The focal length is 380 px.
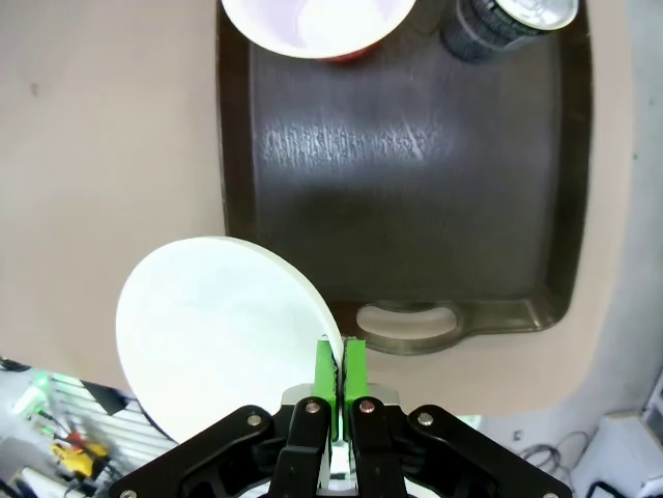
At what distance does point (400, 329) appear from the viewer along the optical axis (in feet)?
1.039

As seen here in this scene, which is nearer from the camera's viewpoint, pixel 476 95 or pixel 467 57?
pixel 467 57

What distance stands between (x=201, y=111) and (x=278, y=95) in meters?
0.067

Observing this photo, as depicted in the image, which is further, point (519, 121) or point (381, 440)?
point (519, 121)

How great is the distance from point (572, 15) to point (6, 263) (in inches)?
23.29

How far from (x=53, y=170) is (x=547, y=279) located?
19.56 inches

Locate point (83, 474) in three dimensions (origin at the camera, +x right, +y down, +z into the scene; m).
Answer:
(-0.533, 0.466, 0.580)

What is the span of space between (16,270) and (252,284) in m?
0.417

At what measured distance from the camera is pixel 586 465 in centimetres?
149.5

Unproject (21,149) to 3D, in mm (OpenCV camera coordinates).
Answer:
(-343, -118, 300)

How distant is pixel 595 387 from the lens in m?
1.371

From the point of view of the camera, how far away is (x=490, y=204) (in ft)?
0.950

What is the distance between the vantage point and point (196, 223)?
31.4cm

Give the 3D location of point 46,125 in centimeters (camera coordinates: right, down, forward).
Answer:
(-29.5, -13.6, 29.0)

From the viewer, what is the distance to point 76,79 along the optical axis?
0.901ft

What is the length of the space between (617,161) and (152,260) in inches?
14.52

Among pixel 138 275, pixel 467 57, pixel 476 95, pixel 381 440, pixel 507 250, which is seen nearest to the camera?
pixel 381 440

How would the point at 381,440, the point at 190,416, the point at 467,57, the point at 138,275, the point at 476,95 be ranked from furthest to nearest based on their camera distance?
the point at 476,95
the point at 467,57
the point at 190,416
the point at 138,275
the point at 381,440

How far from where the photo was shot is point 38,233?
33.1cm

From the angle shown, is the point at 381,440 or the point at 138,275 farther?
the point at 138,275

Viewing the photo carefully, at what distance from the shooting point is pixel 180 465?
0.258ft

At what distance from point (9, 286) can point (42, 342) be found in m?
0.087

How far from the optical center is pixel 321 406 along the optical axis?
106 millimetres
